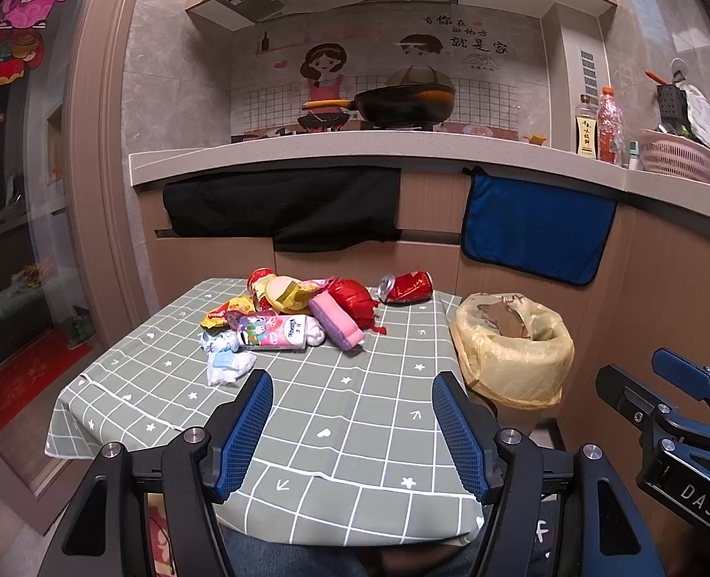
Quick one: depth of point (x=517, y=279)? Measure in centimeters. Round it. 62cm
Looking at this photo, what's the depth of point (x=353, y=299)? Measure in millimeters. 485mm
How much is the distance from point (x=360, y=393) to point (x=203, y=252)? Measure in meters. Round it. 0.64m
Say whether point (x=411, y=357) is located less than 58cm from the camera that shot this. yep
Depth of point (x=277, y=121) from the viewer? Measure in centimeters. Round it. 114cm
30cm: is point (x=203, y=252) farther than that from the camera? yep
